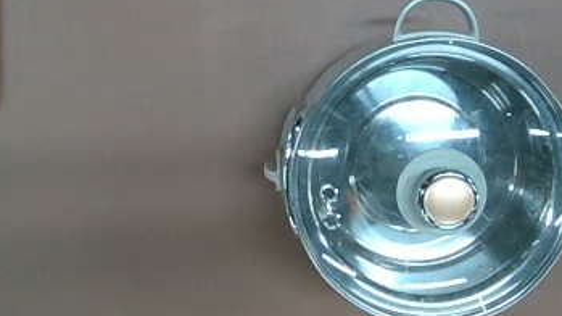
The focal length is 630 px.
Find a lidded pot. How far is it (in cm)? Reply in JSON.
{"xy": [437, 191], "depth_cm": 45.9}
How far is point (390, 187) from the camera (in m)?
0.59
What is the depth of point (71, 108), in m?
0.63
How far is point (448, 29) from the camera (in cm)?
63.0
